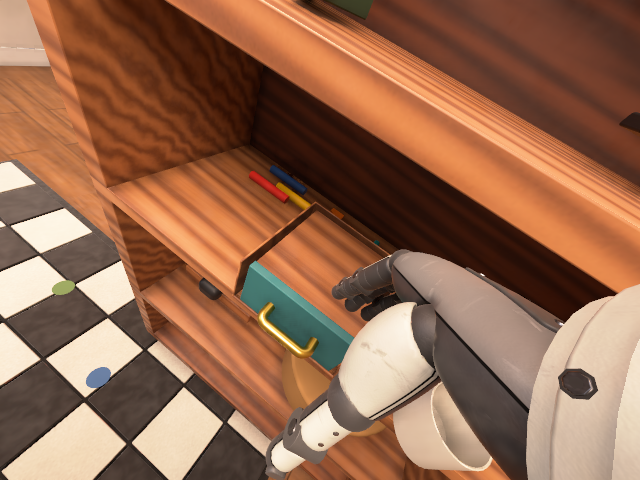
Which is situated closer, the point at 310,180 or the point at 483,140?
the point at 483,140

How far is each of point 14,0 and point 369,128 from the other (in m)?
3.09

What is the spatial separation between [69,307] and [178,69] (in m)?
1.12

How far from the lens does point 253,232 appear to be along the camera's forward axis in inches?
20.65

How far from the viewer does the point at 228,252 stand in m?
0.47

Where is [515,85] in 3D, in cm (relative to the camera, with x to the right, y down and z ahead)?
(33.4, -26.4, 40.6)

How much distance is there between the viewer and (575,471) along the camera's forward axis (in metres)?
0.03

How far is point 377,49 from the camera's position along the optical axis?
0.803 feet

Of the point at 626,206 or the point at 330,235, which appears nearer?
the point at 626,206

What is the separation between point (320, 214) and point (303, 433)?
0.41m

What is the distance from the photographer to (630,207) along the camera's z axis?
17.6 centimetres

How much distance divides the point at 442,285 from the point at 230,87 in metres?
0.66

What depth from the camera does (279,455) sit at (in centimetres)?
9.5

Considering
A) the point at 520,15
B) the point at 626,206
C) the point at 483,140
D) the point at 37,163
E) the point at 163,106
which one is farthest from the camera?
the point at 37,163

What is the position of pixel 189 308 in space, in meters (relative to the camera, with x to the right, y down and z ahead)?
(-0.424, 0.222, 0.771)

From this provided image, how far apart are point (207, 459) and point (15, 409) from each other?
2.081 ft

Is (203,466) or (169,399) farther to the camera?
(169,399)

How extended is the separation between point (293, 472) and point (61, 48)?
4.408 feet

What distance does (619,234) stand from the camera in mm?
138

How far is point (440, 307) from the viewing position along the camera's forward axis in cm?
6.7

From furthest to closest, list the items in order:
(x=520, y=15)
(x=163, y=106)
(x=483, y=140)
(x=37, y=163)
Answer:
1. (x=37, y=163)
2. (x=163, y=106)
3. (x=520, y=15)
4. (x=483, y=140)

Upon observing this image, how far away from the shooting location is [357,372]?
0.07m

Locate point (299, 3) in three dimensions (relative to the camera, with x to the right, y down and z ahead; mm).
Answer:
(-22, -253, 254)
